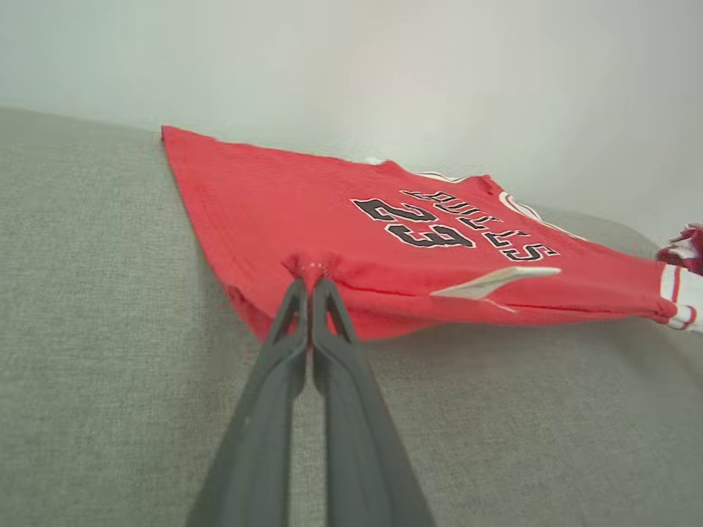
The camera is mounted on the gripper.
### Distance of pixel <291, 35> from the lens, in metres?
About 0.400 metres.

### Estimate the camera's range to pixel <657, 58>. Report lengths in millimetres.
About 580 millimetres.

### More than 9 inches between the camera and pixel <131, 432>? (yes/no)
No.

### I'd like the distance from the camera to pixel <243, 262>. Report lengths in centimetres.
About 19.4 centimetres.

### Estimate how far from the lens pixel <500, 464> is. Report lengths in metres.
About 0.188 metres.

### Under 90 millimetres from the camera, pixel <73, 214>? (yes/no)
No.

